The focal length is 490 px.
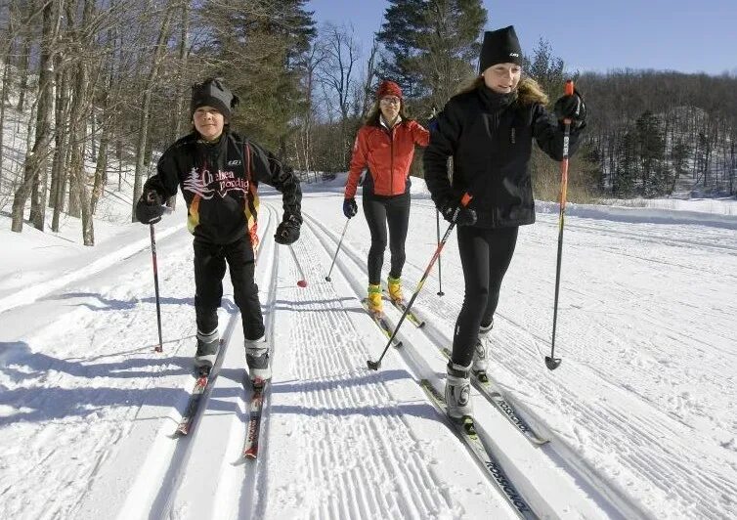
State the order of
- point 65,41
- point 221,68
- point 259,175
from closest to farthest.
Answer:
point 259,175, point 65,41, point 221,68

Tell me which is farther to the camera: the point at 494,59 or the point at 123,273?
the point at 123,273

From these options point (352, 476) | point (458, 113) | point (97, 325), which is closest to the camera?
point (352, 476)

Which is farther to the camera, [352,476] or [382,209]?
[382,209]

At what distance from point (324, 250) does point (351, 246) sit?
1.72ft

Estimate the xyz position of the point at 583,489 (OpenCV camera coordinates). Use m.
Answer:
(0.95, 1.01, 2.17)

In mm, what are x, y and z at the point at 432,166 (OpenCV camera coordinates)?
(361, -526, 2775)

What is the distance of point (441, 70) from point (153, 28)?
20.1 m

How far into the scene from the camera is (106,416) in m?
2.80

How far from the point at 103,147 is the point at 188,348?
10855 mm

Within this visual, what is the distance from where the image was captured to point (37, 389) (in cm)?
310

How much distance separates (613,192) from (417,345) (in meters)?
67.0

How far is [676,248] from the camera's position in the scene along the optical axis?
8156 mm

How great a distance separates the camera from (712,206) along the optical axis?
1923 cm

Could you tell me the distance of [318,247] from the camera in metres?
9.24

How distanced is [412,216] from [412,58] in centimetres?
2093

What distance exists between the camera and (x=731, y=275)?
621 cm

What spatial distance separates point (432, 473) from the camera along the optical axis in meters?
2.29

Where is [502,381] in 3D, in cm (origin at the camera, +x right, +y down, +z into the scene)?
(88, 80, 324)

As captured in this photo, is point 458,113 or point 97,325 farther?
point 97,325

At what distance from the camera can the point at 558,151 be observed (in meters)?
2.72

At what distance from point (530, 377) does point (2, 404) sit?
3.25 meters

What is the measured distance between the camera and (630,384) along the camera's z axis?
126 inches
